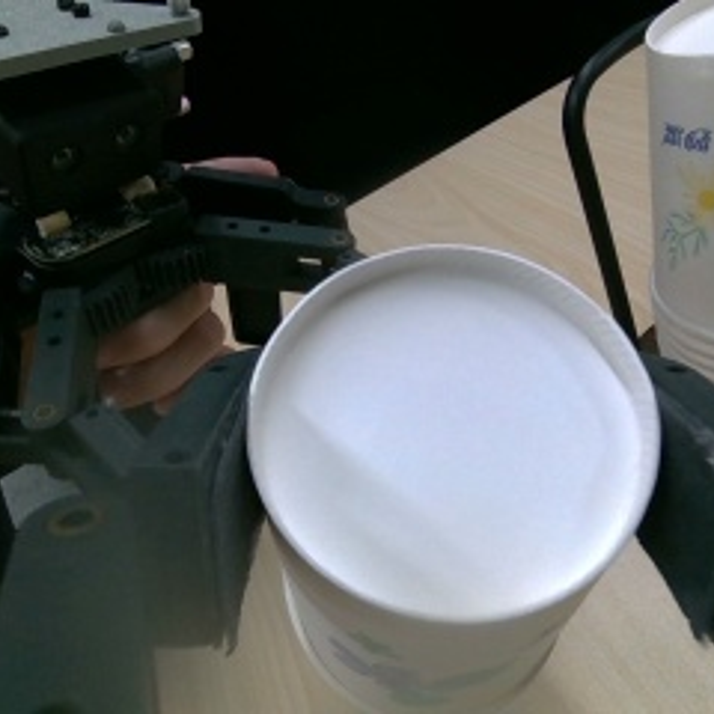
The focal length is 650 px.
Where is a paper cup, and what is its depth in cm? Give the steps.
Pixel: (456, 417)
Endpoints: (257, 478), (653, 478)
Apparent size = 653 - 257 = 396 px
Physical size ≈ 4.7 cm
Depth = focal length * physical size / apparent size = 650 * 4.7 / 396 = 7.7 cm
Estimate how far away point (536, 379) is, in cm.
8.5
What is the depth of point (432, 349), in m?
0.09
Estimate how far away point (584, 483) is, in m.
0.08
